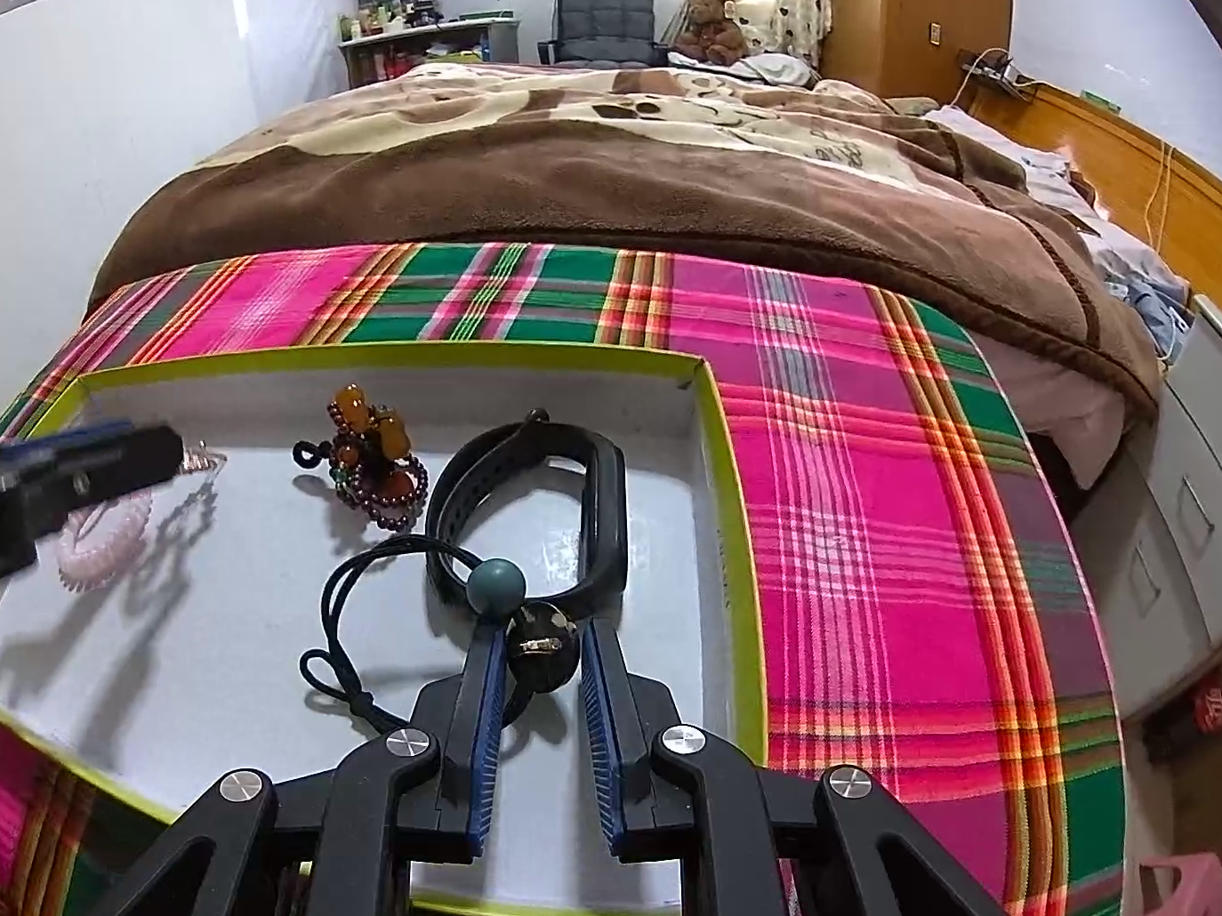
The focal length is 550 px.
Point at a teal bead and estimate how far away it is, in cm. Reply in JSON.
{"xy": [495, 586], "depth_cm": 11.9}
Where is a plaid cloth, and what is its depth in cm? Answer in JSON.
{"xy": [925, 610], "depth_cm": 13.4}
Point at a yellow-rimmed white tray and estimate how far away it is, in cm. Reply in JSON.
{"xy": [154, 682], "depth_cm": 12.9}
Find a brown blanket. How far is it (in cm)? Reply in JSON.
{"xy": [821, 180], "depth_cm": 56.3}
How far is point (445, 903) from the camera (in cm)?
7.3
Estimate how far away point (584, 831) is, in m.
0.106
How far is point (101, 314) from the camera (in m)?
0.307
